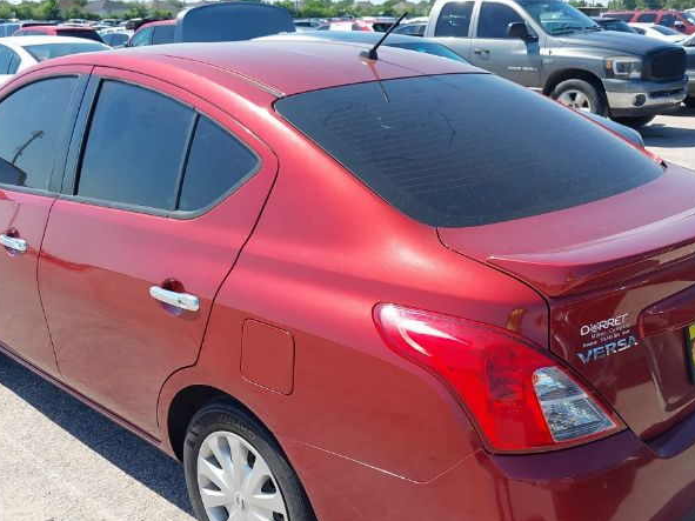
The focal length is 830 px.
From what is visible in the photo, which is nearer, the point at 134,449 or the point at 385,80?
the point at 385,80

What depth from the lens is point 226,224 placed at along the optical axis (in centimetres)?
258

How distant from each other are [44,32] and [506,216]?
1568cm

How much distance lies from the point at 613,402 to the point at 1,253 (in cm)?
268

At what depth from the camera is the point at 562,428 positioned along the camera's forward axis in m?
1.95

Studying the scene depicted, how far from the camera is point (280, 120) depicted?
2588 millimetres

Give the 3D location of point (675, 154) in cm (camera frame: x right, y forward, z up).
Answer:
(413, 1043, 133)

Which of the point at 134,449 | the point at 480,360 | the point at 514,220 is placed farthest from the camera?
the point at 134,449

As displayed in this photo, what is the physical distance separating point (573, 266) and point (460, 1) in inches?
461

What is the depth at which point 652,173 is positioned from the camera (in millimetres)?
2929

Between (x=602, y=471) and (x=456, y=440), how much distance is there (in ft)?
1.17

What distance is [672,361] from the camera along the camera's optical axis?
2.18 metres

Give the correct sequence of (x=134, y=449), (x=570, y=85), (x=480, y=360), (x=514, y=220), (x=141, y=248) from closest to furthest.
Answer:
(x=480, y=360)
(x=514, y=220)
(x=141, y=248)
(x=134, y=449)
(x=570, y=85)

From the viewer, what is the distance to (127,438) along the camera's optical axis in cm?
388

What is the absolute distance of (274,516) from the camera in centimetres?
257

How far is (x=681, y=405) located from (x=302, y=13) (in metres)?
71.8

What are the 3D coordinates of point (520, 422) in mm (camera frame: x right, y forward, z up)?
(405, 1927, -380)

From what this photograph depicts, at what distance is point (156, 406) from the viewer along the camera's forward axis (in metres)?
2.90

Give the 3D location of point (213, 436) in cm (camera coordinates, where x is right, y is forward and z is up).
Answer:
(-44, 270, -57)

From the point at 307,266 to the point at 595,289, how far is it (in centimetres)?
78

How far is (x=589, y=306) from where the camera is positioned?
1.98m

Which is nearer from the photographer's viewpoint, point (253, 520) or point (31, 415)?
point (253, 520)

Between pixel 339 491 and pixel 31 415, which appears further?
pixel 31 415
